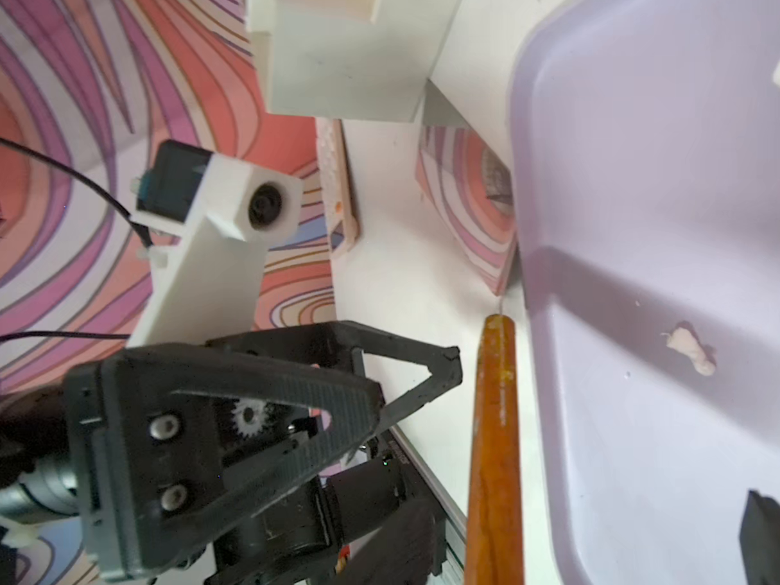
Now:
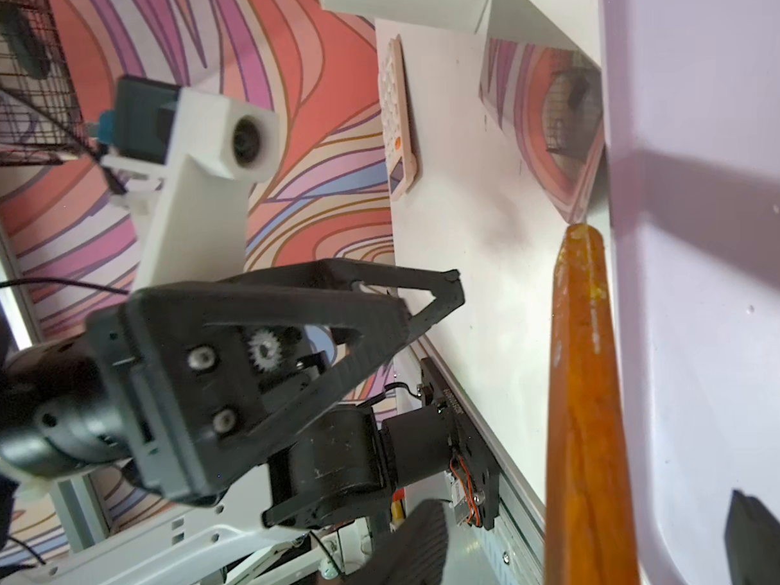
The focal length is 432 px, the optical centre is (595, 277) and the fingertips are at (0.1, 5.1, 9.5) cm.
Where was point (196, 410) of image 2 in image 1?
[146, 483]
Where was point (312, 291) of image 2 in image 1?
[290, 365]
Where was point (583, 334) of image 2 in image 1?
[493, 411]
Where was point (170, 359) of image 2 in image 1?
[131, 426]
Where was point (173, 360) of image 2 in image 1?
[134, 427]
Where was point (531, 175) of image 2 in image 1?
[462, 249]
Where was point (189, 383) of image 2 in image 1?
[145, 452]
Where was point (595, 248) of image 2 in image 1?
[507, 336]
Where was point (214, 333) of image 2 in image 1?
[183, 400]
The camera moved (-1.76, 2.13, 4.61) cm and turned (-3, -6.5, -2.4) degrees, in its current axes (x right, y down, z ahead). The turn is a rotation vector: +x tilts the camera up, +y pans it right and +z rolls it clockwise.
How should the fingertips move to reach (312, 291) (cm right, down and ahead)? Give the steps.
Same point in image 1: (290, 365)
Lens distortion: small, but non-square pixels can throw off triangulation
Estimated depth ≈ 16.2 cm
Right of the camera = (x − centre x) × depth ÷ focal length = (312 − 595) × 16.2 ÷ 432 = -10.6 cm
Down from the camera = (y − centre y) × depth ÷ focal length = (291 − 277) × 16.2 ÷ 432 = 0.5 cm
Offset = (right, down, depth) − fingertips = (-10.6, 0.5, 16.2) − (0.1, 5.1, 9.5) = (-10.7, -4.6, 6.7) cm
Between the fingers? no
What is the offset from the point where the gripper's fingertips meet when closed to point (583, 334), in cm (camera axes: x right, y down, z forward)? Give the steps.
Same point in image 1: (493, 411)
Lens distortion: small, but non-square pixels can throw off triangulation
Estimated depth ≈ 11.7 cm
Right of the camera = (x − centre x) × depth ÷ focal length = (583 − 595) × 11.7 ÷ 432 = -0.3 cm
Down from the camera = (y − centre y) × depth ÷ focal length = (334 − 277) × 11.7 ÷ 432 = 1.5 cm
Offset = (right, down, depth) − fingertips = (-0.3, 1.5, 11.7) − (0.1, 5.1, 9.5) = (-0.4, -3.6, 2.2) cm
Between the fingers? no
